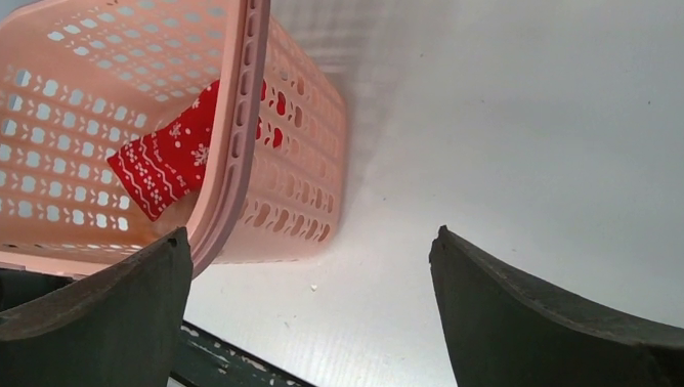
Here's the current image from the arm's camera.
<question>Could you estimate how far the point at (459, 298) is from the camera (m)? Tell me briefly.</question>
<answer>Roughly 0.122m from the viewpoint.</answer>
<question>The point at (69, 334) is how far from the camera (m)? Tell me briefly.</question>
<answer>Depth: 0.071m.</answer>
<question>What's the length of the vector from the point at (552, 288) to the point at (401, 286) (m)? Tell me briefly.</question>
<answer>0.234m or so.</answer>
<question>Please compare the point at (197, 303) and the point at (552, 288) and say which is nearer to the camera. Tell me briefly.</question>
<answer>The point at (552, 288), I think.</answer>
